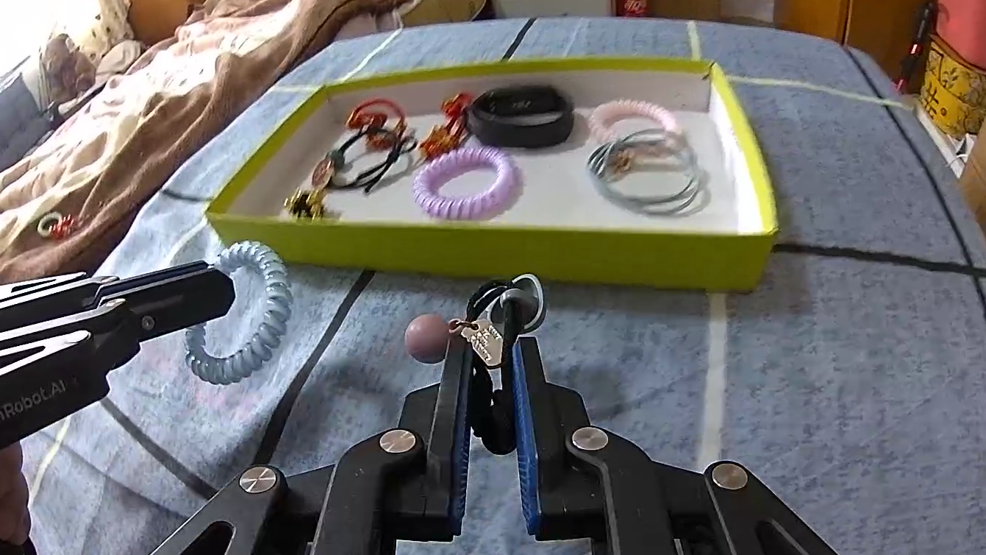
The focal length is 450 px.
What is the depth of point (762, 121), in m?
0.237
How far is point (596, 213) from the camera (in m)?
0.205
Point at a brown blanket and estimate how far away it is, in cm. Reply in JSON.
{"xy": [120, 148], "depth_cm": 55.1}
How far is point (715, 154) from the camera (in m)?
0.221
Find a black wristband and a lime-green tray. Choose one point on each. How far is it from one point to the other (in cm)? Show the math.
Black wristband: pixel (520, 128), depth ~ 24.2 cm
Lime-green tray: pixel (684, 257), depth ~ 15.4 cm
Gap in the image plane ~ 8.6 cm
Depth gap = 24.2 - 15.4 = 8.8 cm
Straight-line distance = sqrt(gap in the image plane**2 + depth gap**2) = sqrt(8.6**2 + 8.8**2) = 12.3 cm
